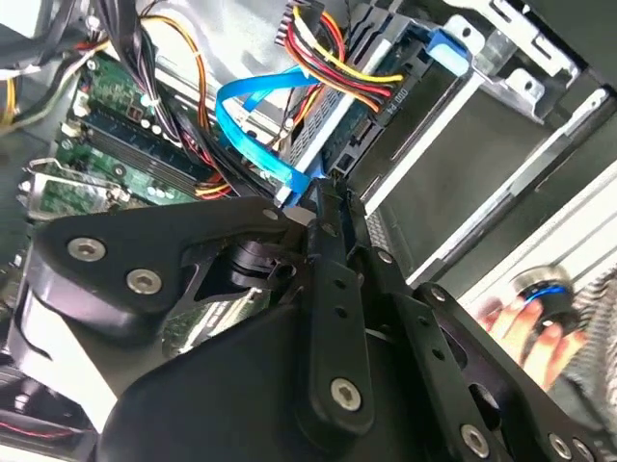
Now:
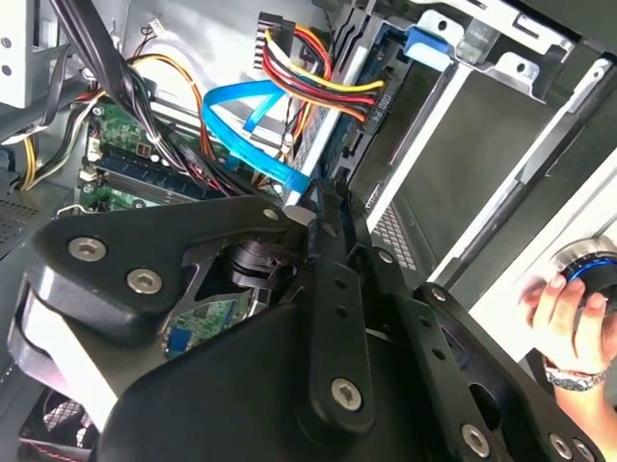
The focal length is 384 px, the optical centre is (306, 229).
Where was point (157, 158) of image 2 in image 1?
[148, 124]
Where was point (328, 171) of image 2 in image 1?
[329, 159]
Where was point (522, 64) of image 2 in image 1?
[529, 83]
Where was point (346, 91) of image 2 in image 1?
[365, 80]
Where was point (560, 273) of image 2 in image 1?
[519, 295]
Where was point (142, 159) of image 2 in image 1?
[131, 122]
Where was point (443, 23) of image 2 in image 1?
[468, 30]
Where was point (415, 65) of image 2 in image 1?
[433, 66]
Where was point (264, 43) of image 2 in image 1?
[291, 20]
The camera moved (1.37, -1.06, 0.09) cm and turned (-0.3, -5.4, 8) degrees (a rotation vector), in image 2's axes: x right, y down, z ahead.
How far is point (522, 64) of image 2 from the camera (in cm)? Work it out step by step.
In image 1: (529, 83)
Lens distortion: small
With the camera's turn undone = (529, 83) rotated by (0.3, 5.4, -8) degrees = (556, 38)
Disparity in x = 556 - 522 = 34 px
Pixels from centre = 556 - 306 = 250 px
Depth = (focal length * move right - pixels from centre * move ahead) / disparity = (384 * 1.37 - 250 * 0.09) / 34 = (526.08 - 22.5) / 34 = 503.58 / 34 = 14.8 cm
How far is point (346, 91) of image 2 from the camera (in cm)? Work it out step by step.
In image 1: (365, 80)
Lens distortion: small
With the camera's turn undone = (365, 80) rotated by (0.3, 5.4, -8) degrees = (381, 66)
Disparity in x = 381 - 346 = 35 px
Pixels from centre = 381 - 306 = 75 px
Depth = (focal length * move right - pixels from centre * move ahead) / disparity = (384 * 1.37 - 75 * 0.09) / 35 = (526.08 - 6.75) / 35 = 519.33 / 35 = 14.8 cm
